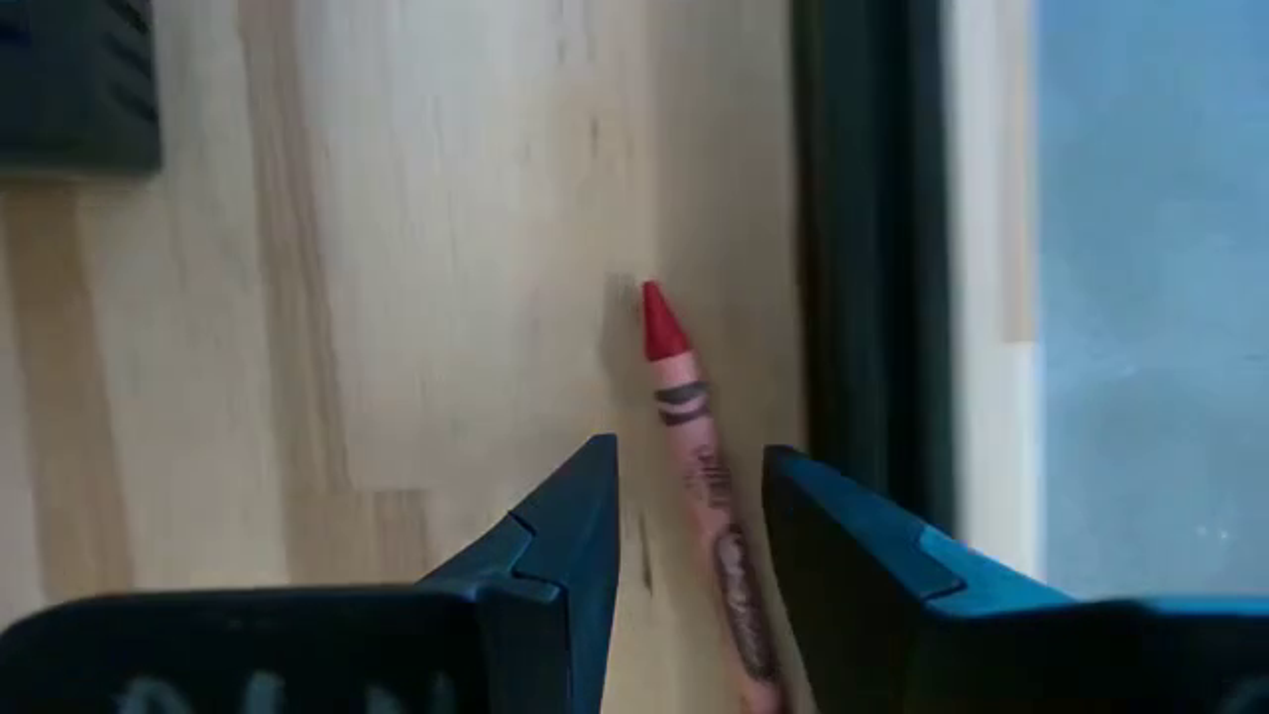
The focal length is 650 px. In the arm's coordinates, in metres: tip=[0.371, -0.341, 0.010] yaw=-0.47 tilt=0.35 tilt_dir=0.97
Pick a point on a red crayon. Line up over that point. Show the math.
Red crayon: at (689, 425)
Where the gripper would land: (703, 459)
Offset right in the image ≈ -0.003 m
Offset up in the image ≈ 0.006 m
Image right, in the arm's axes = (cos(yaw), sin(yaw)) = (cos(-0.47), sin(-0.47)) = (0.892, -0.453)
Image up, in the arm's axes = (-sin(yaw), cos(yaw)) = (0.453, 0.892)
Move = offset right × image right + offset up × image up = -0.003 × (0.892, -0.453) + 0.006 × (0.453, 0.892) = (0.000, 0.007) m
New position = tip + move = (0.371, -0.341) + (0.000, 0.007) = (0.371, -0.334) m
Distance to move = √(0.000² + 0.007²) = 0.007 m
Lined up before moving (within 0.02 m)? 0.007 < 0.02, so yes
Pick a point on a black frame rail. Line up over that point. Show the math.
Black frame rail: at (867, 238)
Where the gripper would land: (703, 459)
Offset right in the image ≈ 0.026 m
Offset up in the image ≈ 0.039 m
Image right, in the arm's axes = (cos(yaw), sin(yaw)) = (cos(-0.47), sin(-0.47)) = (0.892, -0.453)
Image up, in the arm's axes = (-sin(yaw), cos(yaw)) = (0.453, 0.892)
Move = offset right × image right + offset up × image up = 0.026 × (0.892, -0.453) + 0.039 × (0.453, 0.892) = (0.041, 0.023) m
New position = tip + move = (0.371, -0.341) + (0.041, 0.023) = (0.412, -0.318) m
Distance to move = √(0.041² + 0.023²) = 0.047 m
Lined up before moving (within 0.02 m)? 0.047 ≥ 0.02, so no
